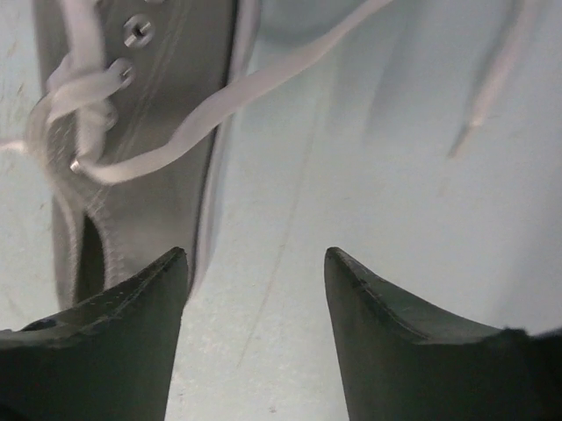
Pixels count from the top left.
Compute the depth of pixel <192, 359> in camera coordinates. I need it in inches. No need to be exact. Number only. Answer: 9
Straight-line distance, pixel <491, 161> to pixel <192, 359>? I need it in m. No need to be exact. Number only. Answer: 0.20
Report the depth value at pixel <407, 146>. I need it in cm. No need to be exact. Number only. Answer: 18
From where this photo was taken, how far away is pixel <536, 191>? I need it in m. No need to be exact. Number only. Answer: 0.19
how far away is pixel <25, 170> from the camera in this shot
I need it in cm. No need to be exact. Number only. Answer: 20
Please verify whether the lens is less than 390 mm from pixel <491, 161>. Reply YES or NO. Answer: YES
